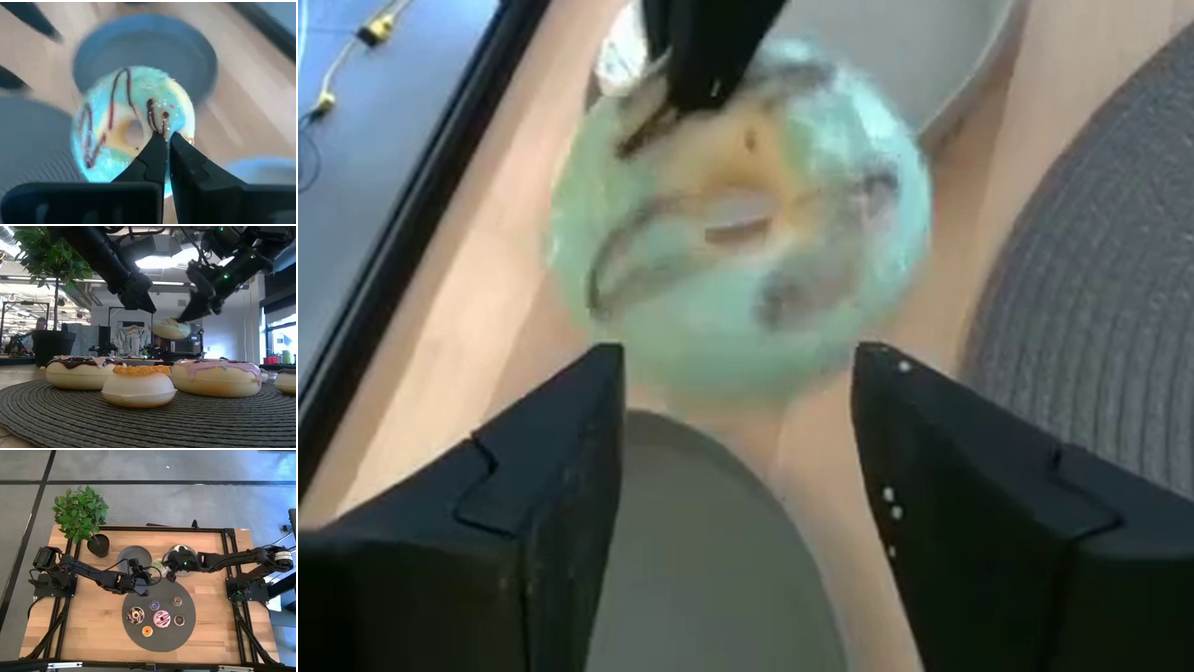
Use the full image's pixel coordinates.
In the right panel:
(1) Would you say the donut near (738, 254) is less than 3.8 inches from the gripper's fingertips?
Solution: Yes
